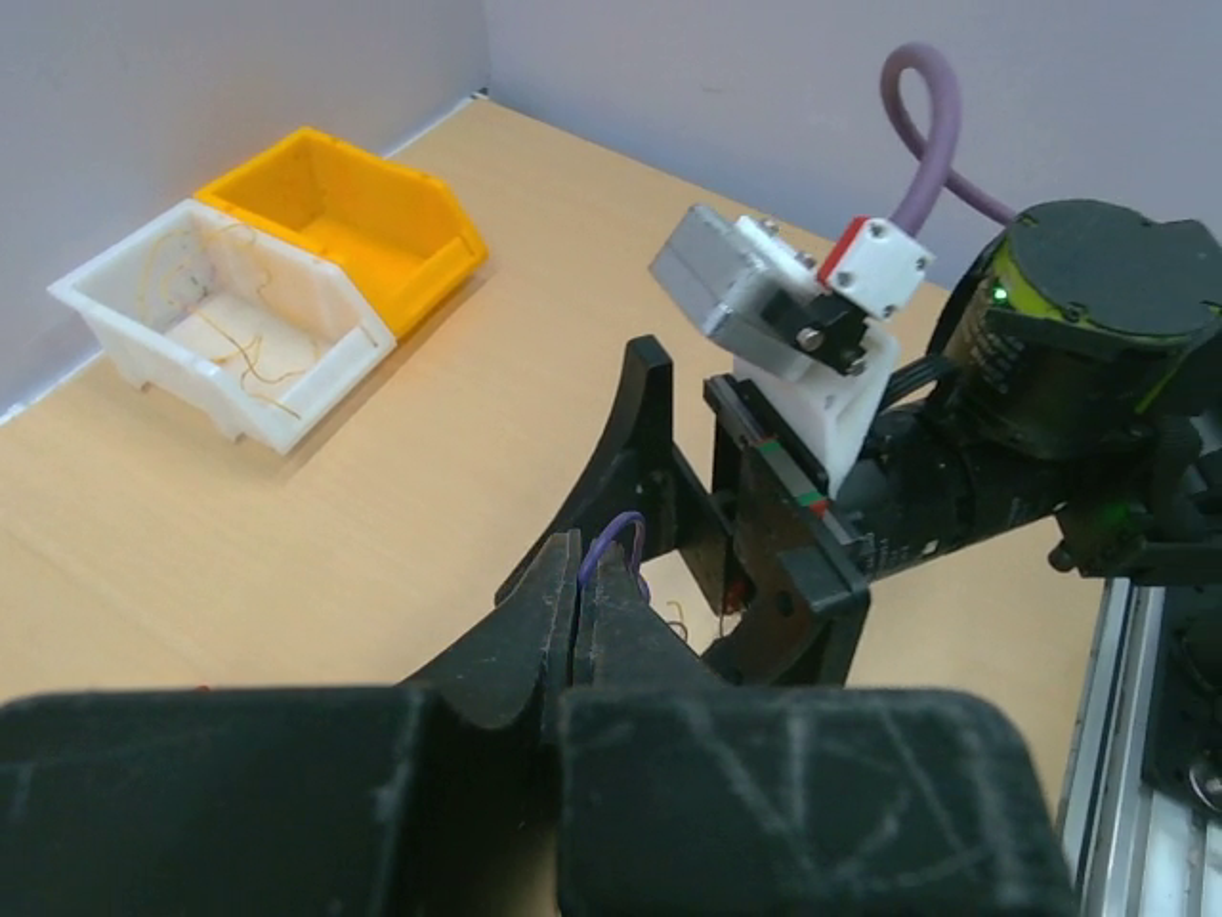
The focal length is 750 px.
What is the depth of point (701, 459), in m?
0.541
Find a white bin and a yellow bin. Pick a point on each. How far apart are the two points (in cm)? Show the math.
White bin: at (205, 306), depth ~ 57.9 cm
Yellow bin: at (371, 214), depth ~ 62.8 cm
Gap across the image ~ 14.4 cm
Depth gap = 62.8 - 57.9 = 4.9 cm
Straight-line distance = sqrt(gap across the image**2 + depth gap**2) = sqrt(14.4**2 + 4.9**2) = 15.2 cm
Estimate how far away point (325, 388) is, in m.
0.504
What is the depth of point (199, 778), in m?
0.032
